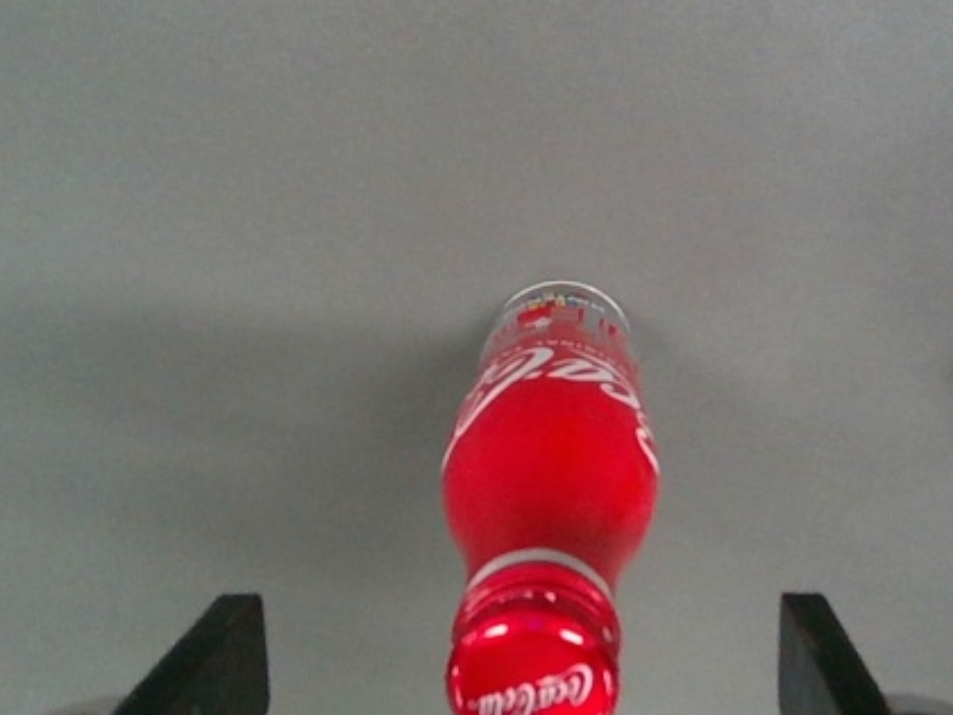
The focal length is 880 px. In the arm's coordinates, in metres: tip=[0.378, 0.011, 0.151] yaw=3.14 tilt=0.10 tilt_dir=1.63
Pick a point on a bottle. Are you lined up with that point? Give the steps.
Bottle: at (547, 548)
Going straight down, the gripper lands at: (513, 610)
Error right in the image ≈ 0.006 m
Error up in the image ≈ 0.004 m
Image right, in the arm's axes = (cos(yaw), sin(yaw)) = (cos(3.14), sin(3.14)) = (-1.000, 0.002)
Image up, in the arm's axes = (-sin(yaw), cos(yaw)) = (-0.002, -1.000)
Move = error right × image right + error up × image up = 0.006 × (-1.000, 0.002) + 0.004 × (-0.002, -1.000) = (-0.006, -0.004) m
Target = tip + move = (0.378, 0.011) + (-0.006, -0.004) = (0.372, 0.007) m
Distance to move = √((-0.006)² + (-0.004)²) = 0.007 m
Lined up (within 0.02 m)? 0.007 < 0.02, so yes
